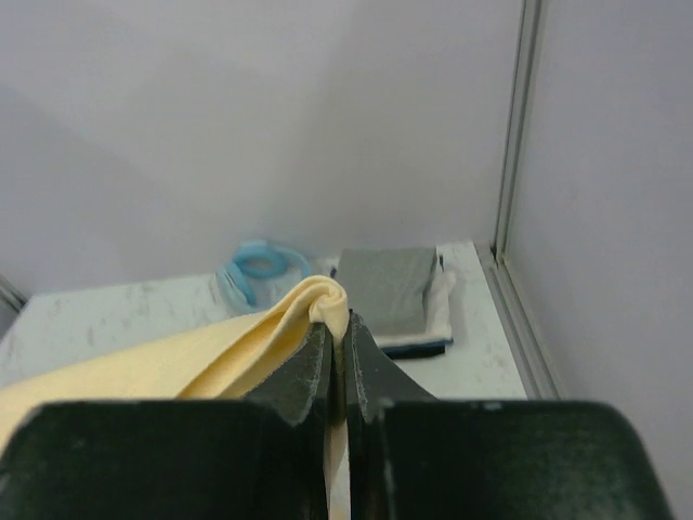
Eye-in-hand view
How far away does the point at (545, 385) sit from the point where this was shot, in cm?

About 72.3 centimetres

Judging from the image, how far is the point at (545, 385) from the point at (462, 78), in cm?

About 54.2 centimetres

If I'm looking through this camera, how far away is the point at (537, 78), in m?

About 0.678 metres

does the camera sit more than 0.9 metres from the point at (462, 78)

No

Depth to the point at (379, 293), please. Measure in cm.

About 75.8 centimetres

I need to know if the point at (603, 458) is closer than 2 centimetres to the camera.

No

